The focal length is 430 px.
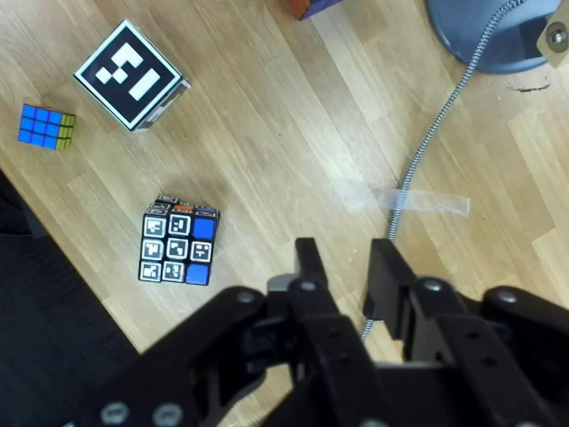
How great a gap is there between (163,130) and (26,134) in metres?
0.10

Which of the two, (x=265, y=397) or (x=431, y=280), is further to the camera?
(x=265, y=397)

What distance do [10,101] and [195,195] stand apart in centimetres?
16.6

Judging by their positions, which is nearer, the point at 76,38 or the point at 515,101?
the point at 76,38

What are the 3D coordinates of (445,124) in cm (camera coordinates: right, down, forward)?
(14.0, -7.8, 38.7)

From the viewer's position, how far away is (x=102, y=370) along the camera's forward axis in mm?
1193

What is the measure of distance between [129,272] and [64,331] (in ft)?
3.06

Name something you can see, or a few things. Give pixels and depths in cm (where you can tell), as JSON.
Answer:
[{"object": "butcher-block tabletop", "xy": [279, 153], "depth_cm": 37.7}, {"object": "black-and-white marker cube", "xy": [128, 76], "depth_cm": 30.1}, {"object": "braided lamp cord", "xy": [428, 134]}]

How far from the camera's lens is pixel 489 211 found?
40.9cm

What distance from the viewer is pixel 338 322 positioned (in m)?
0.10

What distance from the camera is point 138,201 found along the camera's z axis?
37.4 centimetres

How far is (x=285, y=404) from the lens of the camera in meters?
0.09

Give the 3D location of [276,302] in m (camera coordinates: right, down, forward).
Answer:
(-0.002, 0.026, 0.128)

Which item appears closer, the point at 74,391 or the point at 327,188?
the point at 327,188

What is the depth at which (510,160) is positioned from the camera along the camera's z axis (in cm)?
40.1

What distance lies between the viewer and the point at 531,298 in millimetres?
123

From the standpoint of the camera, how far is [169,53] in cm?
35.1

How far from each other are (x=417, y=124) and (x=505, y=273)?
171mm
